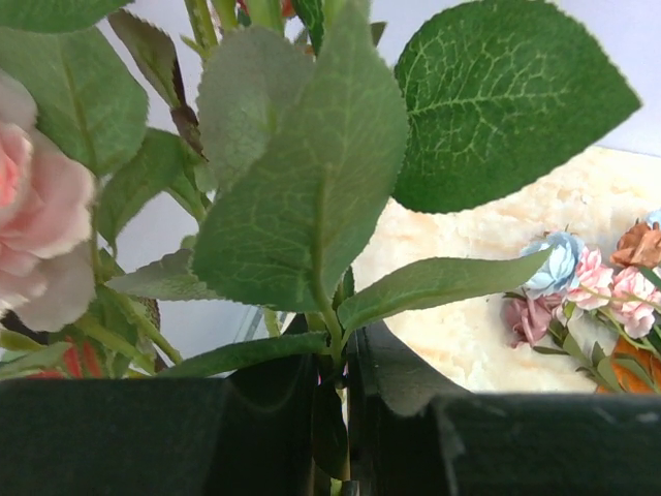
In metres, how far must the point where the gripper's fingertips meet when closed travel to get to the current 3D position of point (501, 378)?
0.33

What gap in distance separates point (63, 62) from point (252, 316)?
388 mm

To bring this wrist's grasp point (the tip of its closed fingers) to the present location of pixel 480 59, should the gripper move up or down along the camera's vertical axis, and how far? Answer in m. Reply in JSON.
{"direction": "up", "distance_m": 0.046}

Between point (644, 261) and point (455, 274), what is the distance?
0.40 meters

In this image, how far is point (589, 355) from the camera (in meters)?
0.42

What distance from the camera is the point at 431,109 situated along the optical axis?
0.226 ft

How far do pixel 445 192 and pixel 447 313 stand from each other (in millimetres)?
409

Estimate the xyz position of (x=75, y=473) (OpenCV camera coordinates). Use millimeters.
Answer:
(-17, 15, 31)

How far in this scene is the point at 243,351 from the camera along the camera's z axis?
95 millimetres

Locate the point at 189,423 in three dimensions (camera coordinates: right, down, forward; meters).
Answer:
(-0.010, 0.013, 0.033)

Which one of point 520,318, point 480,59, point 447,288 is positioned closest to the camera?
point 480,59

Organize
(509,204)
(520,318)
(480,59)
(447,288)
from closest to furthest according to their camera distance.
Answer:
(480,59), (447,288), (520,318), (509,204)

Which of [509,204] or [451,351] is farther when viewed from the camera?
[509,204]

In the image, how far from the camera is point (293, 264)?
7.8 centimetres

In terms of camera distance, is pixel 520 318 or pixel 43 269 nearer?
pixel 43 269

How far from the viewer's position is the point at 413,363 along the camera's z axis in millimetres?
91

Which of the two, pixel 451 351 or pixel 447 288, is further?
pixel 451 351

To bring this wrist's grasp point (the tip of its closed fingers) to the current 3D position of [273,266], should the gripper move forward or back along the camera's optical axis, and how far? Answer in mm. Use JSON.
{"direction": "back", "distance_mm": 72}

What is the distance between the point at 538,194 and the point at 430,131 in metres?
0.52

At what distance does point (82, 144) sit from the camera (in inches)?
4.24

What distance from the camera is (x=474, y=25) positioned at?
0.06m

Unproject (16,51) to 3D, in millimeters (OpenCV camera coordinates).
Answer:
(-68, -43, 97)

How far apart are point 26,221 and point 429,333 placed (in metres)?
0.40

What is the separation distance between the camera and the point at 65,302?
4.34 inches

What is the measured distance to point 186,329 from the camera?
39.2 centimetres

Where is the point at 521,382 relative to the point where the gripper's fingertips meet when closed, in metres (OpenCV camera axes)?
(0.178, 0.108, 0.268)
